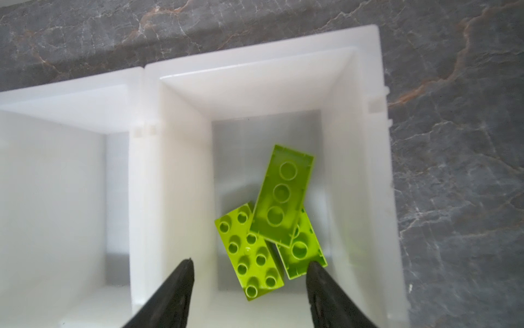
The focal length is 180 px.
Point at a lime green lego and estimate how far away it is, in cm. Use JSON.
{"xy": [255, 262], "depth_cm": 13.4}
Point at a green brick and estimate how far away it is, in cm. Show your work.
Pixel: (304, 251)
Opposite edges: (278, 252), (316, 237)
Span in pixels = √((316 − 278)² + (252 − 237)²) = 41 px
Actual span ≈ 3.0 cm
Depth = focal length × actual span / span in pixels = 180 × 3.0 / 41 = 13.2 cm
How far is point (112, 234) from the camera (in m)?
0.186
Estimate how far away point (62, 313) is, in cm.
14.5
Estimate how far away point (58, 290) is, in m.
0.144
